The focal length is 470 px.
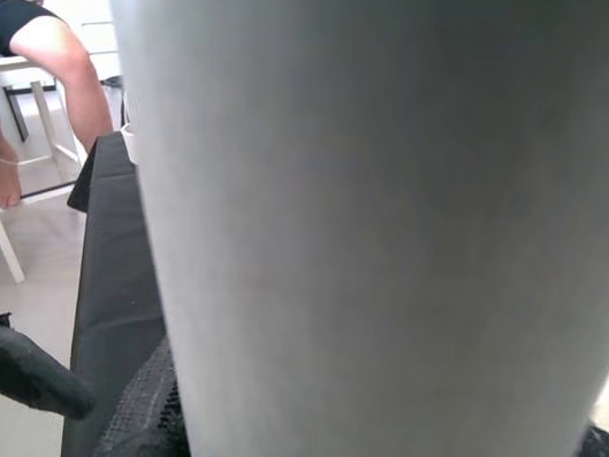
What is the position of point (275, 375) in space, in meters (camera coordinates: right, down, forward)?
(-0.003, 0.017, 0.052)

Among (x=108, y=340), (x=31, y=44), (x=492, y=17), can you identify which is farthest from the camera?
(x=31, y=44)

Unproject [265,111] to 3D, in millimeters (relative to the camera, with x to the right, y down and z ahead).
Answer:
(-4, -11, 42)

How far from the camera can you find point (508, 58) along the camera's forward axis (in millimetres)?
39

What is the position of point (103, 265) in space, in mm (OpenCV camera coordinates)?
(-159, 29, 362)

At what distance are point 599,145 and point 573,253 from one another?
0.41 inches

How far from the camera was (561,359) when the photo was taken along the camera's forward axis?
5.2 cm

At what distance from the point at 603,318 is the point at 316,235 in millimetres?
34

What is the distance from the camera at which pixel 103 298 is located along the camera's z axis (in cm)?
32.7

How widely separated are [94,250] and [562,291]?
387 mm

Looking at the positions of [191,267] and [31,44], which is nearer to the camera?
[191,267]

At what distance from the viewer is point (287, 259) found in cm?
4.7

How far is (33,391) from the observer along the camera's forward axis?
0.532 ft

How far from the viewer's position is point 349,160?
1.67 inches

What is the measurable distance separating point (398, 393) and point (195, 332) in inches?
0.97

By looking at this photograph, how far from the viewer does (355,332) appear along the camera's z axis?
4.8 cm

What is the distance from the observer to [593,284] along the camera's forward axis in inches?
1.93

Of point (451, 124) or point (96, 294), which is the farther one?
point (96, 294)

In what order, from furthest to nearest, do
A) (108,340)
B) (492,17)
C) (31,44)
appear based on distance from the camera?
(31,44) → (108,340) → (492,17)

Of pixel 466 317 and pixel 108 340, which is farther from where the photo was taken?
pixel 108 340

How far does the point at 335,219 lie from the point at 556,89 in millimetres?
22

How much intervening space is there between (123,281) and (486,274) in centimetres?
33.8

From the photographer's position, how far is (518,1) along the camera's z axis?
1.49 inches
